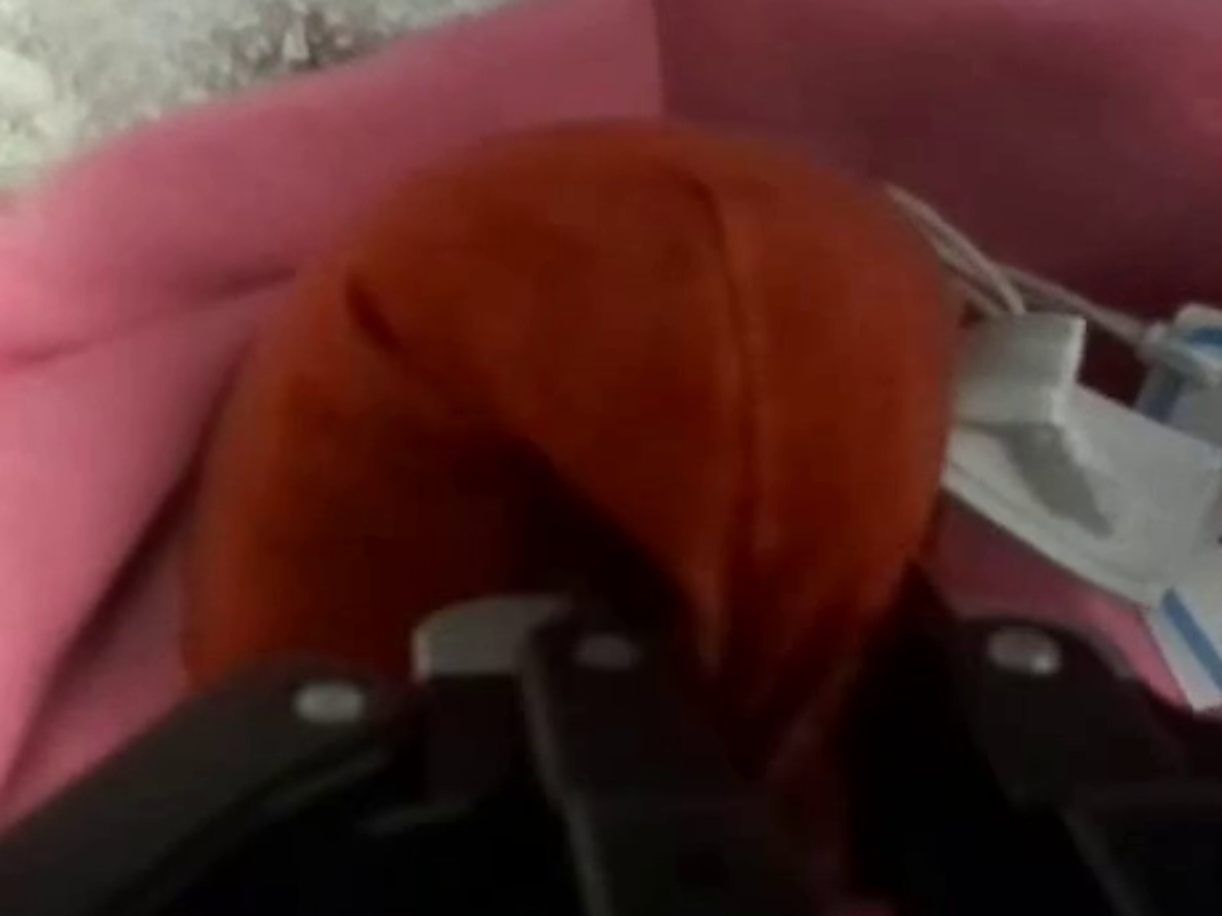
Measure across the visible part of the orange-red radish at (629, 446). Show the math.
Actual size ≈ 5.7 cm
Endpoints: (245, 359), (933, 516)
Size in pixels = √((933 - 245)² + (516 - 359)²) = 706 px
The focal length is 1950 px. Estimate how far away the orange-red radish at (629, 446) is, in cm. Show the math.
Depth = focal length · actual size / size in pixels = 1950 · 5.7 / 706 = 15.7 cm
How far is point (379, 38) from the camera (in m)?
0.195
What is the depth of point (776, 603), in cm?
14.2
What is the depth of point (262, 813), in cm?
10.9
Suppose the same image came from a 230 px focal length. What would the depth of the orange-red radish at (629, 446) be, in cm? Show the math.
Depth = focal length · actual size / size in pixels = 230 · 5.7 / 706 = 1.9 cm
